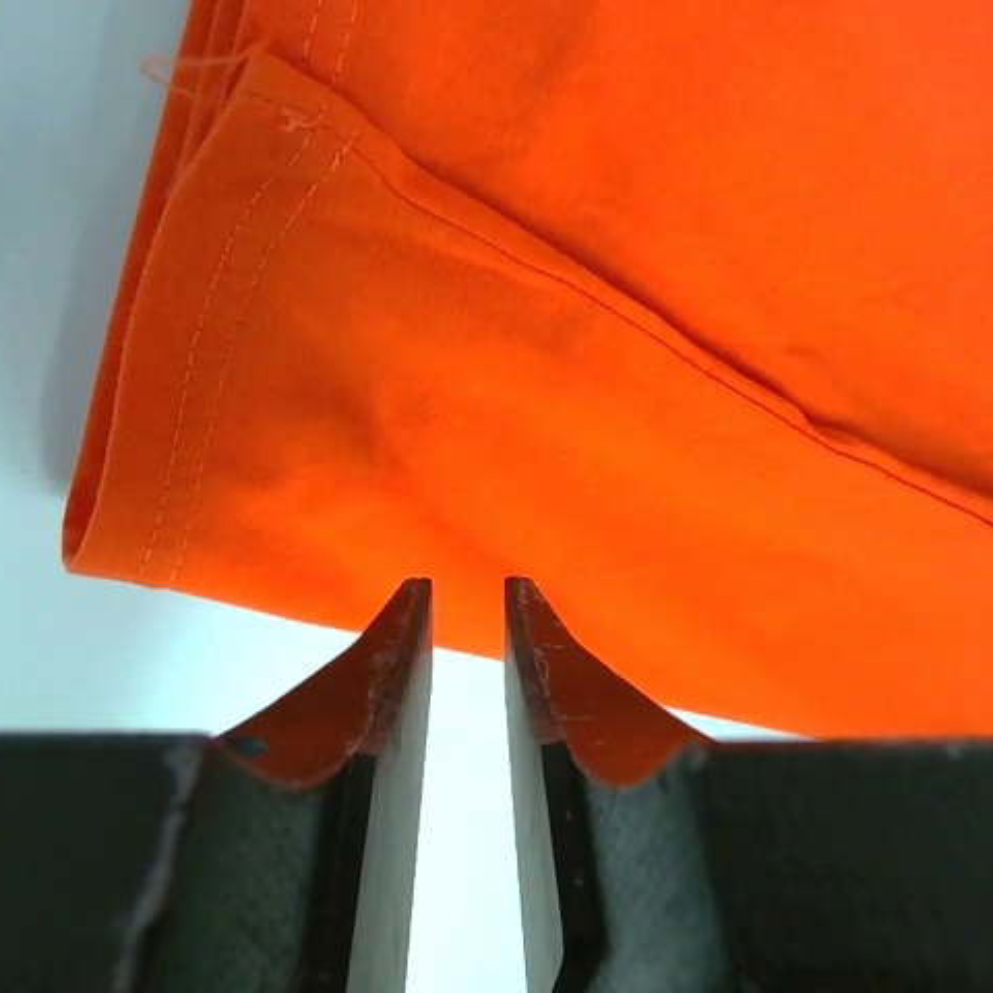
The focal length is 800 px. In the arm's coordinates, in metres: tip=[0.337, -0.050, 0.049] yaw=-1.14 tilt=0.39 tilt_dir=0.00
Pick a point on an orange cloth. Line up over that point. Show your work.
Orange cloth: at (708, 319)
Going straight down, the gripper lands at: (460, 503)
Gap right in the picture ≈ 0.053 m
Gap up in the picture ≈ 0.039 m
Picture right, in the arm's axes = (cos(yaw), sin(yaw)) = (cos(-1.14), sin(-1.14)) = (0.418, -0.909)
Picture up, in the arm's axes = (-sin(yaw), cos(yaw)) = (0.909, 0.418)
Move = gap right × picture right + gap up × picture up = 0.053 × (0.418, -0.909) + 0.039 × (0.909, 0.418) = (0.058, -0.032) m
Goal = tip + move = (0.337, -0.050) + (0.058, -0.032) = (0.395, -0.082) m
Distance to move = √(0.058² + (-0.032)²) = 0.066 m
Lined up already (within 0.02 m)? 0.066 ≥ 0.02, so no
